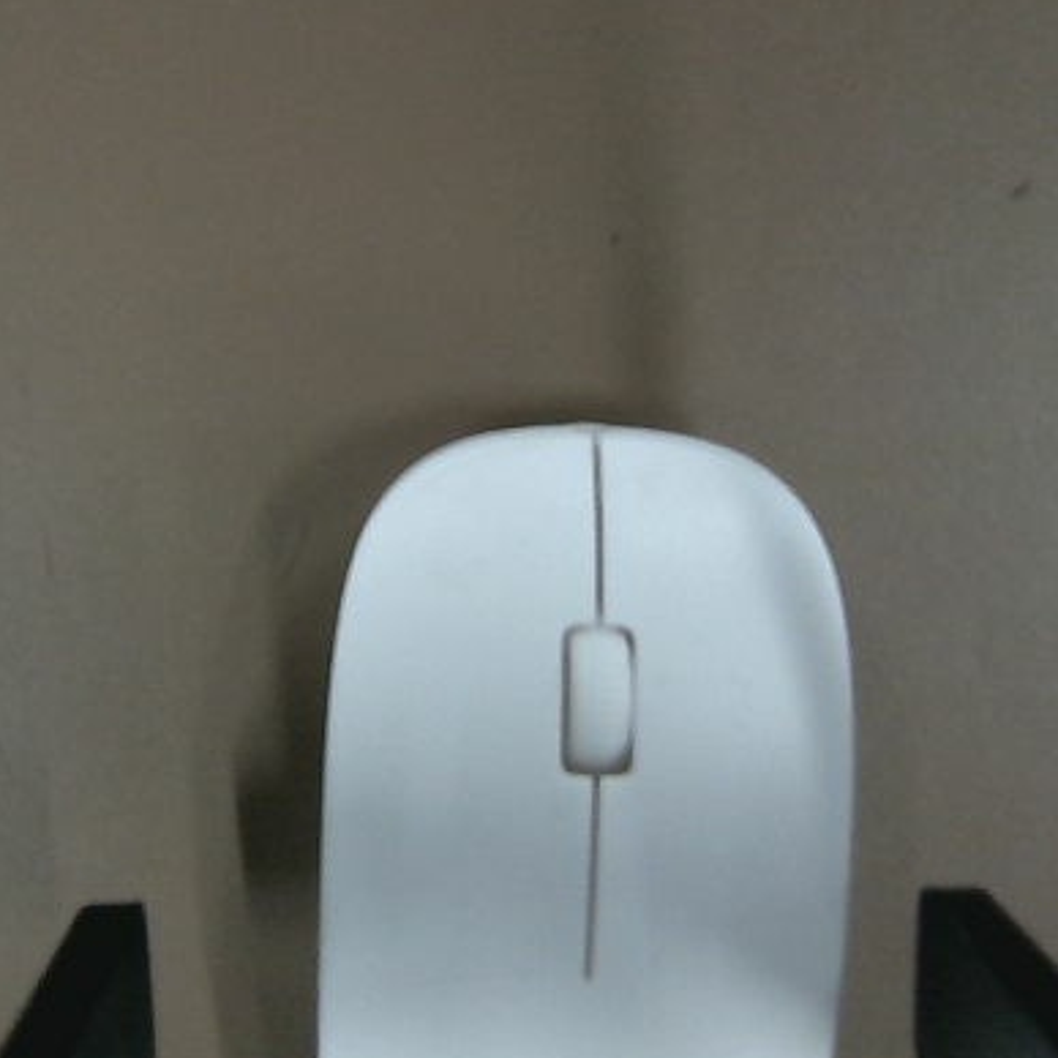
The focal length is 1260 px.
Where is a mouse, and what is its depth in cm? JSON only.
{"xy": [593, 740], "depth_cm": 13.3}
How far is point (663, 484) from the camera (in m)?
0.137
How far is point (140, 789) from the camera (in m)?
0.157
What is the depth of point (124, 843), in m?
0.159
